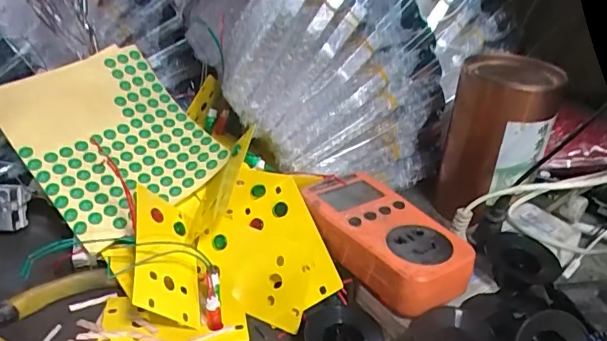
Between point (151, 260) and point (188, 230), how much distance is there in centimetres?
5.9

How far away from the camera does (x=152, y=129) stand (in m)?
0.421

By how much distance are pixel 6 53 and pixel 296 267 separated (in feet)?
1.377

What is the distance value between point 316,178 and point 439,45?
0.253m

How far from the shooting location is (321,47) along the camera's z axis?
41.8 cm

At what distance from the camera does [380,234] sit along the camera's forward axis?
32.7 cm

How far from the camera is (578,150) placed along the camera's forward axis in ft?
1.602

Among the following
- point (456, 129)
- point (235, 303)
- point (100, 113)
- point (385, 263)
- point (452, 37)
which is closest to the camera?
point (385, 263)

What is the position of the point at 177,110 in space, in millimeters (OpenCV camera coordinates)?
(-111, -53, 439)

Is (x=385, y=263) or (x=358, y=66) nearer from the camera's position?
(x=385, y=263)

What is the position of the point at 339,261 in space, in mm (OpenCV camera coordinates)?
(25, 64, 345)

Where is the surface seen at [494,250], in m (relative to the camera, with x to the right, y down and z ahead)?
(0.138, 0.057, 0.357)

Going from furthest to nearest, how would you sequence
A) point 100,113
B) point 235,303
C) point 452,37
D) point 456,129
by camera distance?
point 452,37, point 456,129, point 100,113, point 235,303

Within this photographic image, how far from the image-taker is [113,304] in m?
0.355

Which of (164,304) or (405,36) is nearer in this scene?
(164,304)

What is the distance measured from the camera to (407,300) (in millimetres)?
298

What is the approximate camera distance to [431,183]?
1.618ft

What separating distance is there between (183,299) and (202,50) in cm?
34.0

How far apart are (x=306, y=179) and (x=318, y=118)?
0.069 meters

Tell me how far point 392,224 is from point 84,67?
0.980 ft

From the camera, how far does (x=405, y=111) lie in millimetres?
466

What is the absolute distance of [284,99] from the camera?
42.0 centimetres

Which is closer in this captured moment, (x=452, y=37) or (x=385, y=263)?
(x=385, y=263)
